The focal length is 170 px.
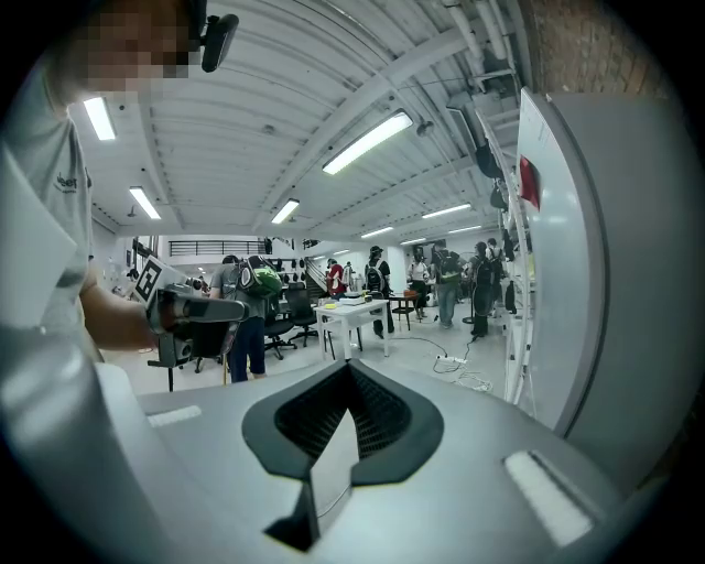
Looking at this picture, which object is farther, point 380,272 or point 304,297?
point 304,297

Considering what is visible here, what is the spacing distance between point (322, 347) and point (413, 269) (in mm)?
2701

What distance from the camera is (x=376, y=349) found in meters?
2.404

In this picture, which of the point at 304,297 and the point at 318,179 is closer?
the point at 318,179

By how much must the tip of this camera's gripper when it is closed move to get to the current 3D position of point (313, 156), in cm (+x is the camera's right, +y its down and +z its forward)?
(-48.0, -162.0, 172.4)

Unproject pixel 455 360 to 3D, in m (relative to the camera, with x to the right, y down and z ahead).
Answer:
(1.292, 1.021, 1.736)

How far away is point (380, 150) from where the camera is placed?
2026 mm

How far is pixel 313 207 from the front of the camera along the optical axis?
378.3 cm

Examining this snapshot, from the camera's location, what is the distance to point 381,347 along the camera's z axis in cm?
245.6

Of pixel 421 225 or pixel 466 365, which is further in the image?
pixel 421 225

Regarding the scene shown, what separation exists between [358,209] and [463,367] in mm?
3699

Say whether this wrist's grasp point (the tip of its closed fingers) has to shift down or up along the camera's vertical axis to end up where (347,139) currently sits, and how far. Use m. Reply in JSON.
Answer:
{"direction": "up", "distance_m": 1.847}

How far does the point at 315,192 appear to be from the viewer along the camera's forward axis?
10.111 feet

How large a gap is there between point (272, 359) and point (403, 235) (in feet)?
15.180

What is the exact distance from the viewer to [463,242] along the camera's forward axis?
467.4cm

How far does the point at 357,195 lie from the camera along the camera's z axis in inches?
134.56

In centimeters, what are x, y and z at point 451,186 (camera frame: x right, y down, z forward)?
(216.9, -199.8, 301.8)

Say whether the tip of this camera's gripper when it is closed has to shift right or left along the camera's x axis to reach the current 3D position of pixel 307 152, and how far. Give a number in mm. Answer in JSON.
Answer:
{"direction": "left", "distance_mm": 536}

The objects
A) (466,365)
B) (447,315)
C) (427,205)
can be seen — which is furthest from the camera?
(427,205)

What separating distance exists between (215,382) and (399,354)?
243.1 cm

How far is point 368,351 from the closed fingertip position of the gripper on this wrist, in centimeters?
249.9

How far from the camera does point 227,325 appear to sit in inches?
8.32

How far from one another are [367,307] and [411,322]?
7.043 feet

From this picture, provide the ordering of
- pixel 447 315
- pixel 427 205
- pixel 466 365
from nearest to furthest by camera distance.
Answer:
pixel 466 365 → pixel 447 315 → pixel 427 205

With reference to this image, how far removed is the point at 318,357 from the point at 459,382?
1.829 meters

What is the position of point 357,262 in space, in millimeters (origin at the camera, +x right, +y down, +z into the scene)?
(179, -459, 4766)

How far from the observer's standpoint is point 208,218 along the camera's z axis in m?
3.206
